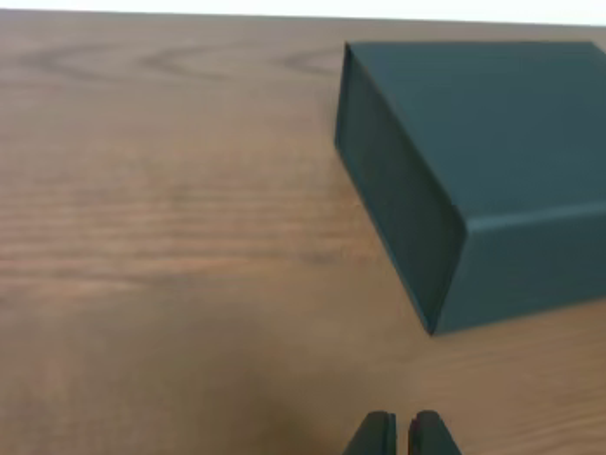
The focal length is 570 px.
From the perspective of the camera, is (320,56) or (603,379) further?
(320,56)

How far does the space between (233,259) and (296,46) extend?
0.936ft

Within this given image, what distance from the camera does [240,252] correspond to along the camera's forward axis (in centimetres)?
33.5

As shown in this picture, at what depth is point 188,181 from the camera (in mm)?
382

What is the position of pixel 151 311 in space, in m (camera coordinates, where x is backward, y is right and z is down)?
(-0.301, -0.075, 0.043)

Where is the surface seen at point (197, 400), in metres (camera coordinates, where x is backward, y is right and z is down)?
(-0.265, -0.047, 0.078)

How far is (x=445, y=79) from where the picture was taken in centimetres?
33.6

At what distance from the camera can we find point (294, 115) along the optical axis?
1.484 ft

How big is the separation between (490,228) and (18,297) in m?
0.233

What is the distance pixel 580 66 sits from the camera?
36.8 cm

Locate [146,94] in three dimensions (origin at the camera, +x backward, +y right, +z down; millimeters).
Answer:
(-456, -115, -101)

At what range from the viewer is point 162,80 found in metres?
0.474

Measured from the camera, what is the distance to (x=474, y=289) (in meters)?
0.274

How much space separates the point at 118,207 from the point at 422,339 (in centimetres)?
19.6

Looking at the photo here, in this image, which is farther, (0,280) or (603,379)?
(0,280)

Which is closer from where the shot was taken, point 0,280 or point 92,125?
point 0,280

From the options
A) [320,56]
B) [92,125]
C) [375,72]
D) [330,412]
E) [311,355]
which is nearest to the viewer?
[330,412]

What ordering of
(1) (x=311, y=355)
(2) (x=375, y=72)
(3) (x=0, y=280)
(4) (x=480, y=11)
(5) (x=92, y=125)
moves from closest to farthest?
1. (1) (x=311, y=355)
2. (3) (x=0, y=280)
3. (2) (x=375, y=72)
4. (5) (x=92, y=125)
5. (4) (x=480, y=11)

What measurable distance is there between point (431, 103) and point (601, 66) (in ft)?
0.515

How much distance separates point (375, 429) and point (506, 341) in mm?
237

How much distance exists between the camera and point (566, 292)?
0.995 ft

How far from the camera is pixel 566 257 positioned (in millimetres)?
278
